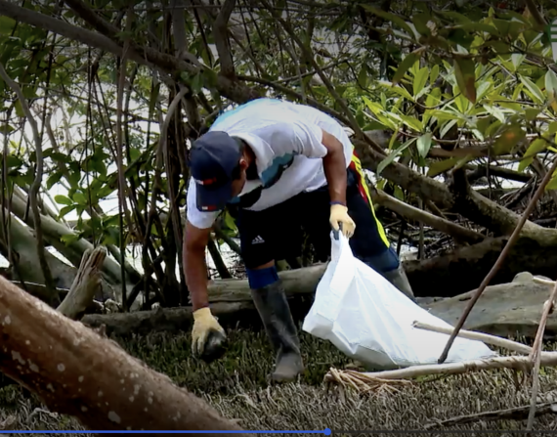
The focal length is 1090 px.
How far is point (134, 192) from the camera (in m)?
5.524
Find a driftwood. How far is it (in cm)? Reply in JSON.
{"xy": [84, 284], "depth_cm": 430.5}
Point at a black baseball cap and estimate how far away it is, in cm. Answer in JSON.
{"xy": [214, 168], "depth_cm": 376.9}
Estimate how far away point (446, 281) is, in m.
5.558
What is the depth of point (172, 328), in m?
5.106
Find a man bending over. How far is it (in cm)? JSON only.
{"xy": [275, 208], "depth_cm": 452.0}
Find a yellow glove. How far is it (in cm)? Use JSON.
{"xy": [207, 335], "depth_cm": 431.2}
